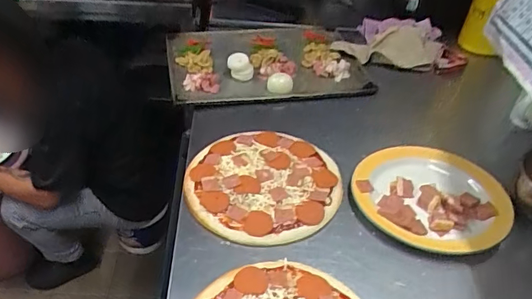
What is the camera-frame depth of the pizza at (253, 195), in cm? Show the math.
Opposite edges: (183, 188), (342, 188)
Actual size across the view ≈ 26.6 cm
Size in pixels = 342 − 183 = 159 px
Focal length ≈ 450 px
Depth = focal length × actual size ÷ size in pixels = 450 × 26.6 ÷ 159 = 75.3 cm
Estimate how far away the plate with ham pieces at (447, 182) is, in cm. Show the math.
Opposite edges: (352, 173), (513, 226)
Actual size across the view ≈ 27.7 cm
Size in pixels = √((513 − 352)² + (226 − 173)²) = 169 px
Depth = focal length × actual size ÷ size in pixels = 450 × 27.7 ÷ 169 = 73.8 cm
